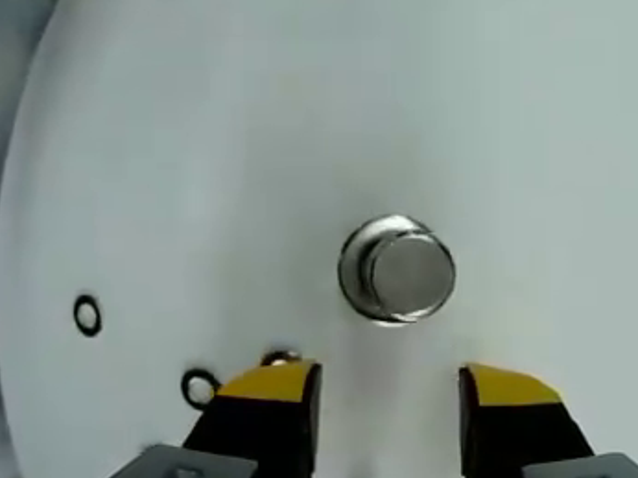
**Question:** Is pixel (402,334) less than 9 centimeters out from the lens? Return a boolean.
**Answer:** false

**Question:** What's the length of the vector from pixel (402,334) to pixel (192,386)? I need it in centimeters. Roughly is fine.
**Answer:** roughly 9 centimeters

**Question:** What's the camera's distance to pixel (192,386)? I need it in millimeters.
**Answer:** roughly 148 millimeters

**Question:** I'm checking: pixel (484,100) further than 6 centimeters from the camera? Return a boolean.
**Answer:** true

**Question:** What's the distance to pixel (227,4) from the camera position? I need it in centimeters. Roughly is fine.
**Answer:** roughly 16 centimeters

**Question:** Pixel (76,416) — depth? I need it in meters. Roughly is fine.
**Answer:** roughly 0.16 meters

